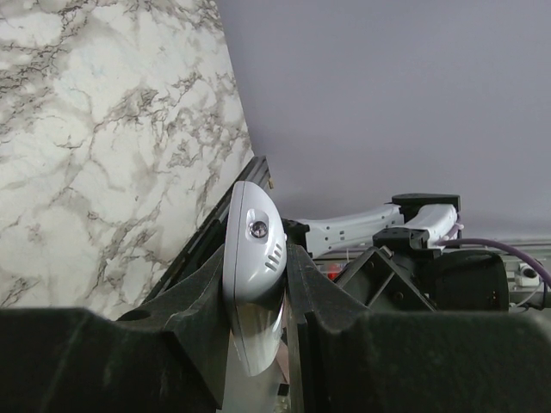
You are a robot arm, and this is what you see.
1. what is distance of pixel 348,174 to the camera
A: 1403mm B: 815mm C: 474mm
B: 815mm
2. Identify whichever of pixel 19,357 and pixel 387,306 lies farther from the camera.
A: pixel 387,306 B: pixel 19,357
A: pixel 387,306
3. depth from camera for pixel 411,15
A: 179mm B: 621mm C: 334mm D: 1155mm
B: 621mm
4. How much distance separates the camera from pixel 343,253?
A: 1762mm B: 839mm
B: 839mm
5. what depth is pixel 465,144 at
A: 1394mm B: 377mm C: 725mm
C: 725mm
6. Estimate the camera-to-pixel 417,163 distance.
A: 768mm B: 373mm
A: 768mm
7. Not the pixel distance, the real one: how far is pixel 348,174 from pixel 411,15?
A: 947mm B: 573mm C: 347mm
C: 347mm
